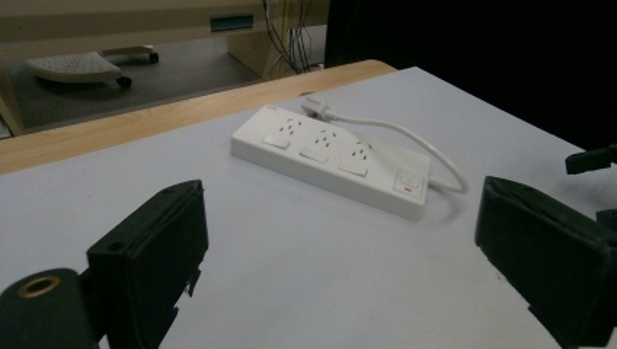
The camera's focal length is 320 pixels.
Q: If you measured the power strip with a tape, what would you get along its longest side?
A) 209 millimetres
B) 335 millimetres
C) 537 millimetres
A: A
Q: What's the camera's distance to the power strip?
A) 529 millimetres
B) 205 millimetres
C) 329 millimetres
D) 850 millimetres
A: C
